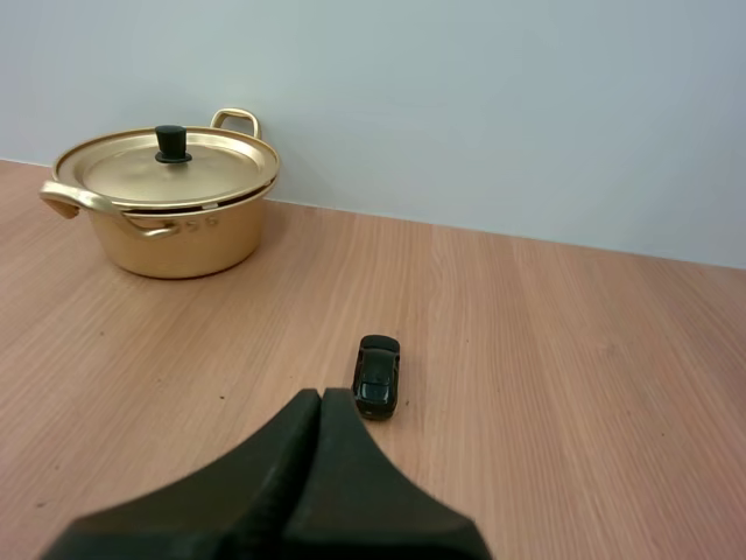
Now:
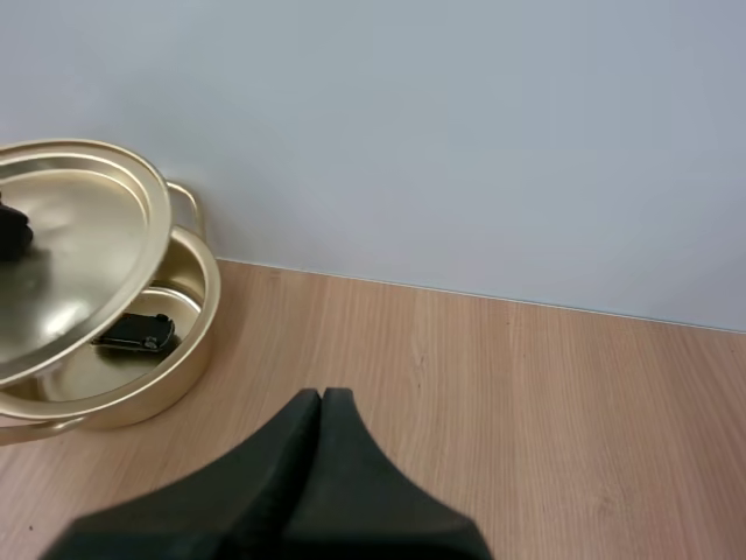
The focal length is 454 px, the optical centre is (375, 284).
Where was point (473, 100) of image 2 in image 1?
[482, 32]
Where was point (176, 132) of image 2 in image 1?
[256, 66]
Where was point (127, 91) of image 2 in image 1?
[227, 29]
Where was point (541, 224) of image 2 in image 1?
[534, 148]
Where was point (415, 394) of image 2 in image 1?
[438, 280]
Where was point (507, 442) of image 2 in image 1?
[521, 310]
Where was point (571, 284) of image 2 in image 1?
[561, 213]
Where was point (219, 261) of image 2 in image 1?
[265, 200]
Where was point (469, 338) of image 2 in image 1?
[479, 254]
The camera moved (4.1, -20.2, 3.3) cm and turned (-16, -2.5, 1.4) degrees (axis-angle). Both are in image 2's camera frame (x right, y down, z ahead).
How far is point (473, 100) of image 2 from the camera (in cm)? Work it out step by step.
Same point in image 1: (482, 32)
Lens distortion: small
With the camera's turn undone = (482, 32) rotated by (16, 2.5, -1.4) degrees = (522, -180)
Parallax in y = -180 - 100 = -280 px
Pixels from centre = -180 - 284 = -464 px
Depth = (focal length * move down - pixels from centre * move ahead) / parallax = (454 * (-20.2) - (-464) * 3.3) / (-280) = (-9170.8 - (-1531.2)) / (-280) = -7639.6 / (-280) = 27.3 cm
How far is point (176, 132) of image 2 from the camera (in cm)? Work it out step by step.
Same point in image 1: (256, 66)
Lens distortion: small
With the camera's turn undone = (256, 66) rotated by (16, 2.5, -1.4) degrees = (247, -112)
Parallax in y = -112 - 132 = -244 px
Pixels from centre = -112 - 284 = -396 px
Depth = (focal length * move down - pixels from centre * move ahead) / parallax = (454 * (-20.2) - (-396) * 3.3) / (-244) = (-9170.8 - (-1306.8)) / (-244) = -7864 / (-244) = 32.2 cm
